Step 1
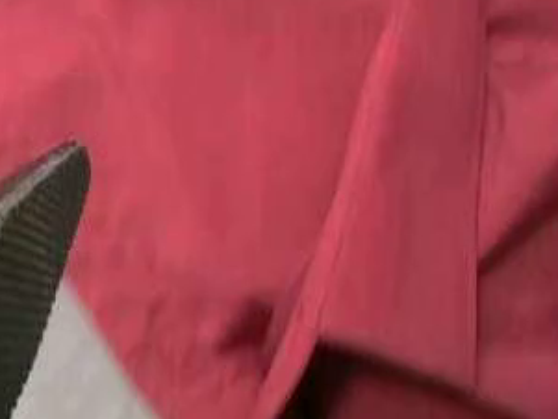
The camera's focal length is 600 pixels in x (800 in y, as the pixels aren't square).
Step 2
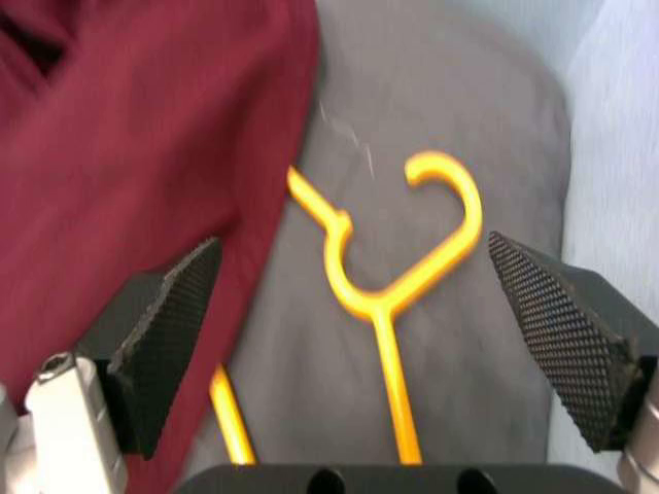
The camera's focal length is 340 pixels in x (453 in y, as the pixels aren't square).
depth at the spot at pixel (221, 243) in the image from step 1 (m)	0.248
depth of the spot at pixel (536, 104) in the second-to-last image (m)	0.238
